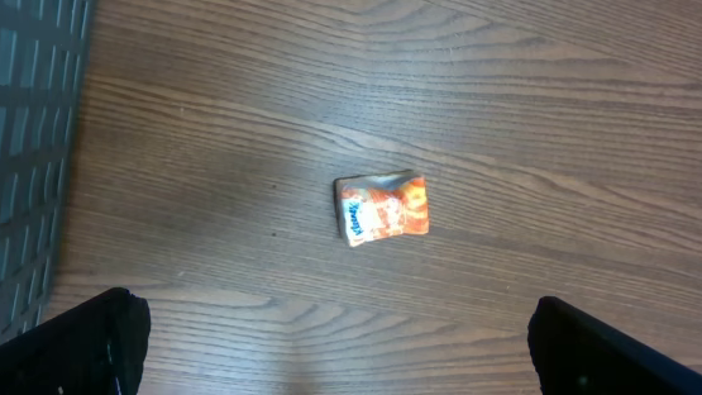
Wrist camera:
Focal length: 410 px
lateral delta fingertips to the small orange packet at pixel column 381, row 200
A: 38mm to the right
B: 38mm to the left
A
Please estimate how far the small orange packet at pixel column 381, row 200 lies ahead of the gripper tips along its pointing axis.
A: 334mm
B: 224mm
B
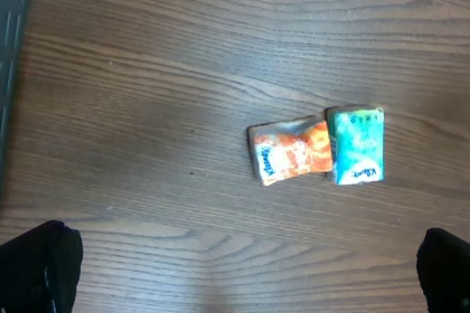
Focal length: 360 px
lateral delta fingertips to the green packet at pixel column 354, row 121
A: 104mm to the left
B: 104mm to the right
B
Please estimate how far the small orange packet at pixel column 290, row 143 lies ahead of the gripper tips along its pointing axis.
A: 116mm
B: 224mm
B
